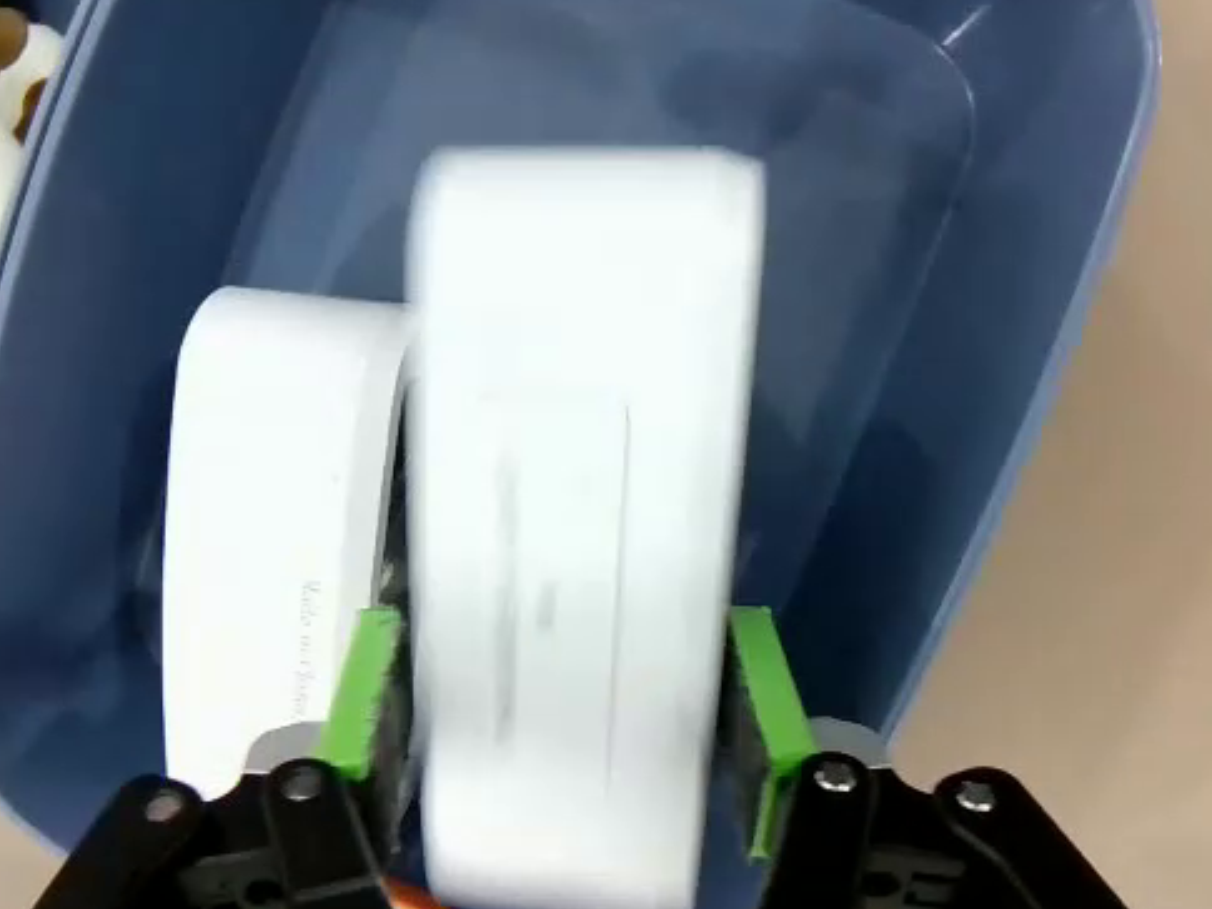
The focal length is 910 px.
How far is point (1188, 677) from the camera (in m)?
0.24
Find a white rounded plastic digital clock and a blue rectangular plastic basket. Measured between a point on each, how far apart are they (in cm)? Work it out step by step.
White rounded plastic digital clock: pixel (579, 614), depth ~ 15.6 cm
Blue rectangular plastic basket: pixel (1042, 264), depth ~ 15.5 cm
Difference in the image plane ~ 10.6 cm
Depth difference = 15.6 - 15.5 = 0.1 cm
Distance = sqrt(difference in the image plane**2 + depth difference**2) = sqrt(10.6**2 + 0.1**2) = 10.6 cm
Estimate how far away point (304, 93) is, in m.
0.23
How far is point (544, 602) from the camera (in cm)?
15.7
